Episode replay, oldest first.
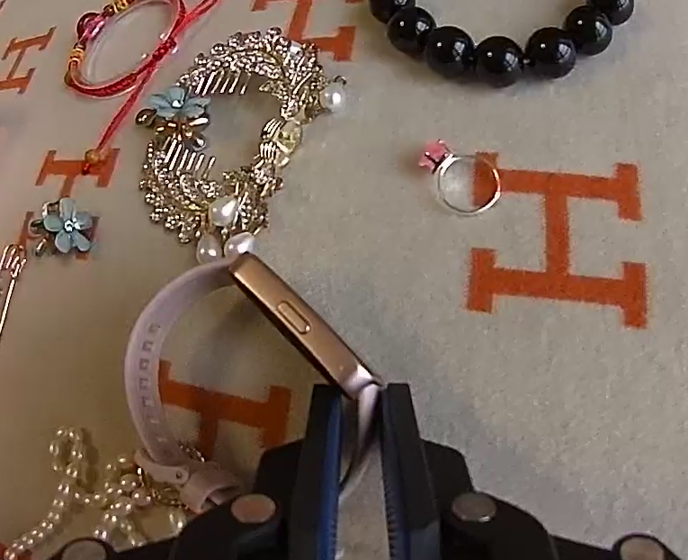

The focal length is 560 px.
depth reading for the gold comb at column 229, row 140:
17.3 cm
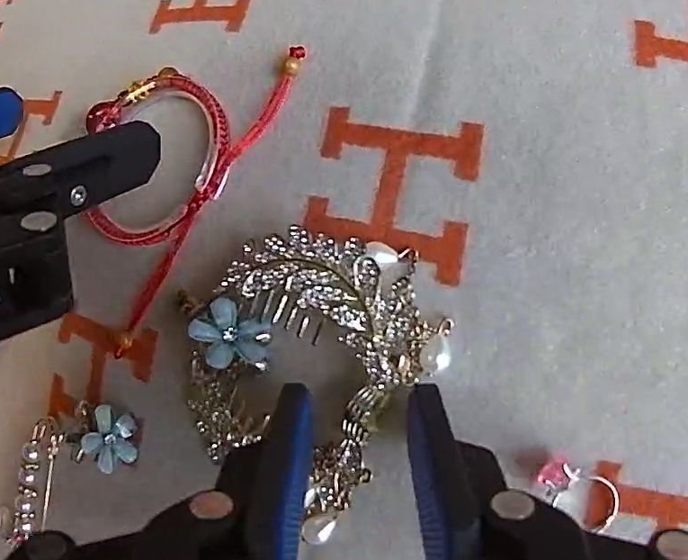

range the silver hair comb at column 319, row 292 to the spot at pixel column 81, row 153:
7.0 cm
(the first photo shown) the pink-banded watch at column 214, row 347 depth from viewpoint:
15.1 cm
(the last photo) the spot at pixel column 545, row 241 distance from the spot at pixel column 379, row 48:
7.6 cm
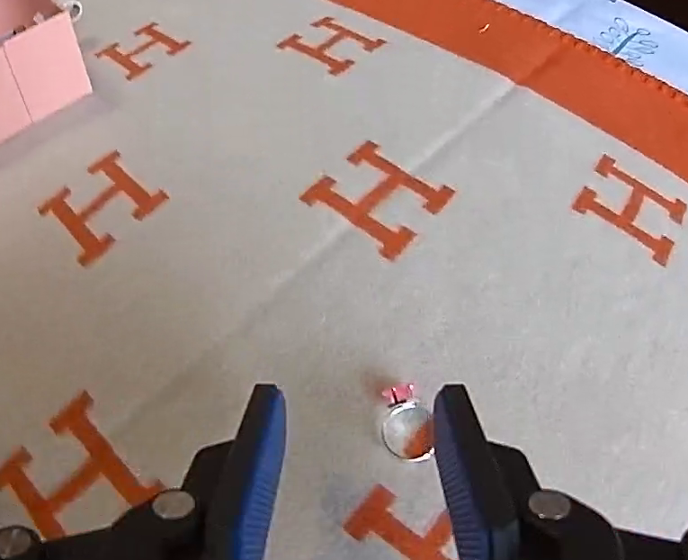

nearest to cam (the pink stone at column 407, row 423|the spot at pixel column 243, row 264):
the pink stone at column 407, row 423
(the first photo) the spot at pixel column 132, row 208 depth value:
17.8 cm
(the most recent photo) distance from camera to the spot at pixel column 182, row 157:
22.2 cm
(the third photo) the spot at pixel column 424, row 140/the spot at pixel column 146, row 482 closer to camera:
the spot at pixel column 146, row 482
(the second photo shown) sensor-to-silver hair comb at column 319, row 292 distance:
13.5 cm
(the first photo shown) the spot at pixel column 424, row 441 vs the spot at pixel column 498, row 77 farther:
the spot at pixel column 498, row 77
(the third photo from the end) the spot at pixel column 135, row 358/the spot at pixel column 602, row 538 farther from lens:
the spot at pixel column 135, row 358
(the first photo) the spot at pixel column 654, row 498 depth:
10.5 cm
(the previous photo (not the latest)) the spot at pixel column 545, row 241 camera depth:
12.9 cm
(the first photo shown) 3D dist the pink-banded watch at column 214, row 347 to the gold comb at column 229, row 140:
6.8 cm
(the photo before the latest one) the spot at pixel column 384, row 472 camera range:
13.3 cm
